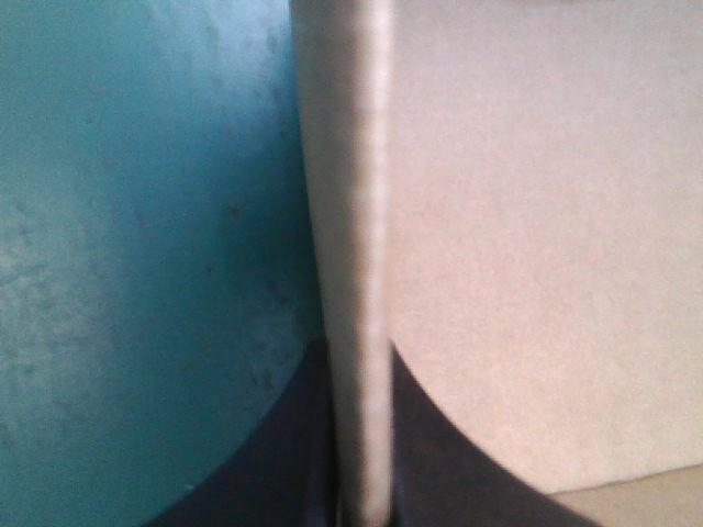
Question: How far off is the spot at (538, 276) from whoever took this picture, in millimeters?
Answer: 177 millimeters

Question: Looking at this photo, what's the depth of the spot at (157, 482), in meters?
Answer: 0.186 meters

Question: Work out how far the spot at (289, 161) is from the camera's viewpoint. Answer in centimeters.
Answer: 16.7 centimeters

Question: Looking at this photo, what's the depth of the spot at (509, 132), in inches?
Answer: 6.6 inches

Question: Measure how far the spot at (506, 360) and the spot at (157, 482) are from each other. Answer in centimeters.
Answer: 12.5 centimeters

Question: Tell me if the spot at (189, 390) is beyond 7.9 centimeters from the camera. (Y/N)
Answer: Y

